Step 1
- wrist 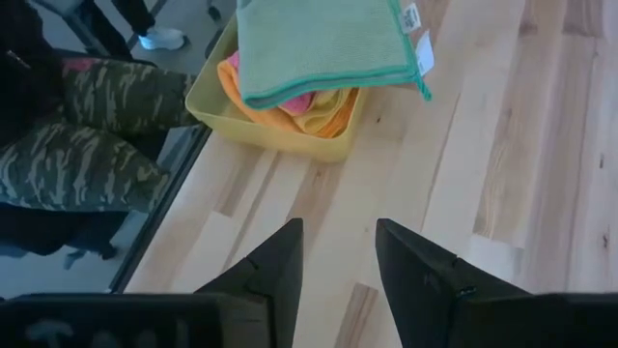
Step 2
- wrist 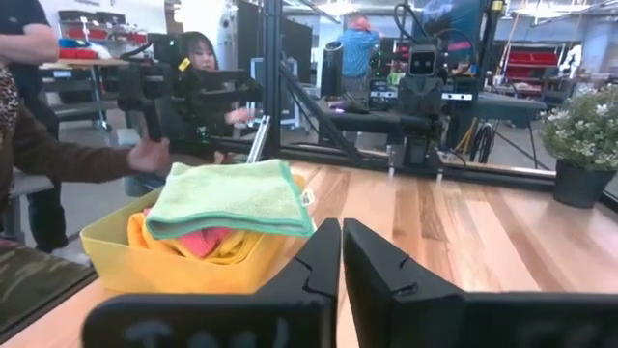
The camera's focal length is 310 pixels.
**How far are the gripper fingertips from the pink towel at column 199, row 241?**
~25.8 cm.

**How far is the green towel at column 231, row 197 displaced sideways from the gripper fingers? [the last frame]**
Left by 10.3 cm.

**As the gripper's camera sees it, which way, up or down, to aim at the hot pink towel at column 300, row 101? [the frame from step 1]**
Up.

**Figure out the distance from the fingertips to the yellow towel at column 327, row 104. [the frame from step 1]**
~24.0 cm.

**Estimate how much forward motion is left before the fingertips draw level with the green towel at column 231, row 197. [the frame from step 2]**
~23.6 cm.

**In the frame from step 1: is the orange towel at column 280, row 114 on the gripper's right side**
Nope.

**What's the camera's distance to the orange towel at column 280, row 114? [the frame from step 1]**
~34.5 cm.

